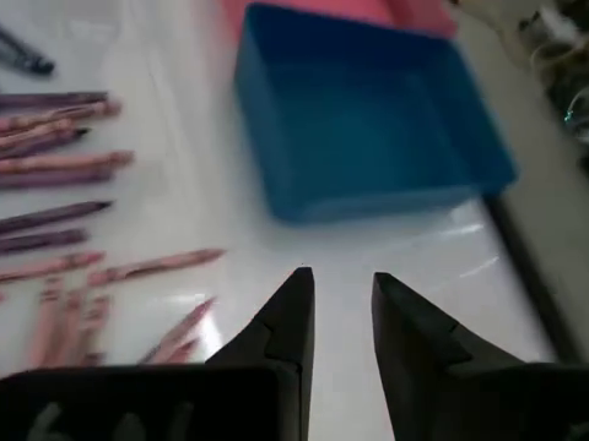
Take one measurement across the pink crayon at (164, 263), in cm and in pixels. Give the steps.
Real size ≈ 9.5 cm
Opposite edges: (87, 280), (225, 251)
Apparent size = √((225 − 87)² + (280 − 251)²) = 141 px
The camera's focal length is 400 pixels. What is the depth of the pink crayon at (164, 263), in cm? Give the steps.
Distance = focal length × real size / apparent size = 400 × 9.5 / 141 = 27.0 cm
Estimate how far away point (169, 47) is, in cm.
36.8
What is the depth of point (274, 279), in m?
0.31
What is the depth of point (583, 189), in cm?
228.5
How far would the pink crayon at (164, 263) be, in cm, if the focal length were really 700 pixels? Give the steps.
Distance = focal length × real size / apparent size = 700 × 9.5 / 141 = 47.2 cm
